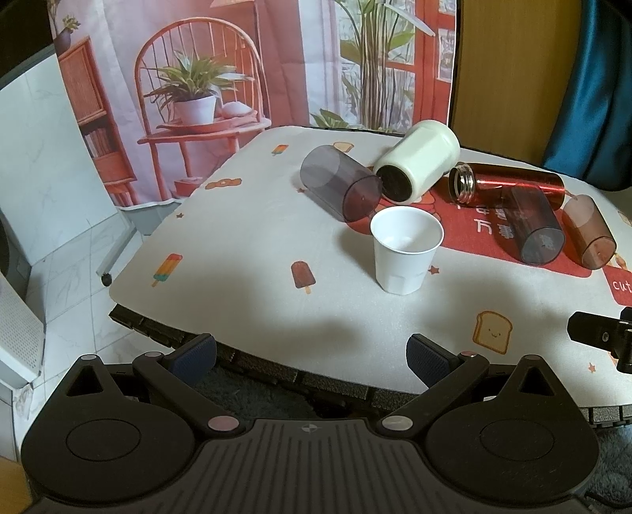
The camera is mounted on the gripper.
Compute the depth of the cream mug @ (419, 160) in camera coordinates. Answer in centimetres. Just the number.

34.3

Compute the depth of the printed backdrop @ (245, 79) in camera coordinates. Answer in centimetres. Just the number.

67.0

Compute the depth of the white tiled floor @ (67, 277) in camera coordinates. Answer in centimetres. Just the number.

109.1

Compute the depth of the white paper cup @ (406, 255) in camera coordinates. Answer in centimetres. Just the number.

23.4

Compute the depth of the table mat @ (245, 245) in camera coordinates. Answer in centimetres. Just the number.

34.8

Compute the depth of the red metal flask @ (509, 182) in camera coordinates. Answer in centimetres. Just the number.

33.4

